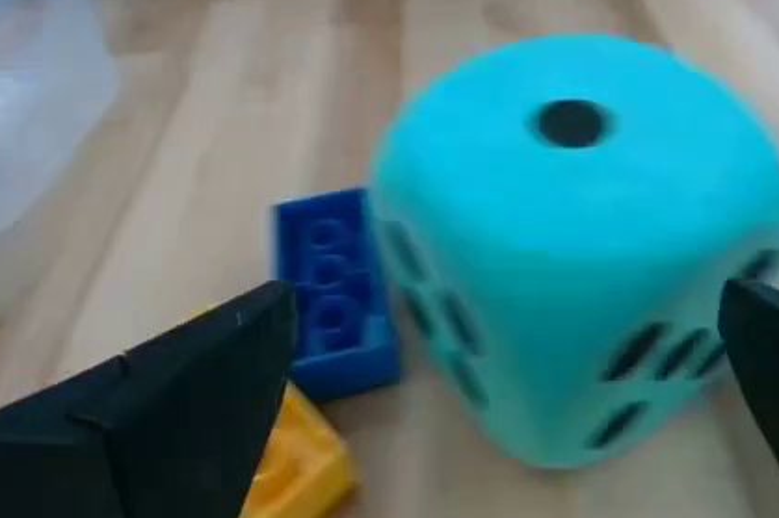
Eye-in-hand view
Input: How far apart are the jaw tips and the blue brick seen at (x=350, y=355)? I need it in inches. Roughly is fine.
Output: Around 3 in to the blue brick seen at (x=350, y=355).
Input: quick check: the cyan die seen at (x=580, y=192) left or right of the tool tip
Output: For the cyan die seen at (x=580, y=192), it's right.
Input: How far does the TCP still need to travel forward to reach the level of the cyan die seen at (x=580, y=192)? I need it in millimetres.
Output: 15 mm from the fingertips.
